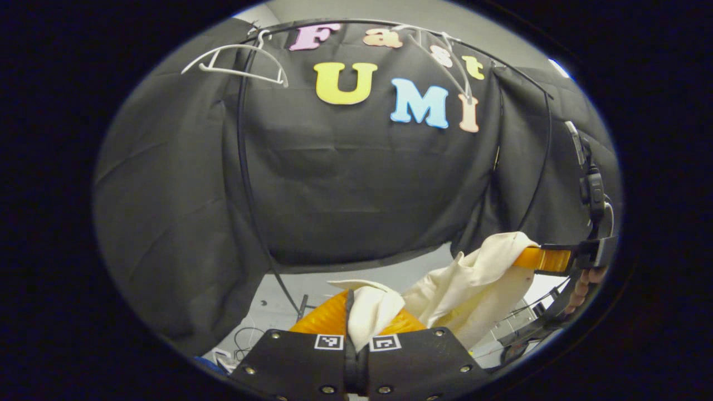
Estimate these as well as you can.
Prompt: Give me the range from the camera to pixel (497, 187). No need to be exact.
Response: approx. 945 millimetres

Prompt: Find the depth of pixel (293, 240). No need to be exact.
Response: approx. 1026 millimetres

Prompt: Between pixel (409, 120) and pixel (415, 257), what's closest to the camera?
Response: pixel (409, 120)

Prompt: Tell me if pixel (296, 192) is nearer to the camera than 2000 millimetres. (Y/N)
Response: Y

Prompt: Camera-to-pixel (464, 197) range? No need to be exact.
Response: approx. 1079 millimetres

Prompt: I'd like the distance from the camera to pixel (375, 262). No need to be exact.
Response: approx. 1157 millimetres

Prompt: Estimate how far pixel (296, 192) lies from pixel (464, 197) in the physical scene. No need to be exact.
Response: approx. 1092 millimetres

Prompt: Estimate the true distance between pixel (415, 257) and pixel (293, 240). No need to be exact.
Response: approx. 840 millimetres

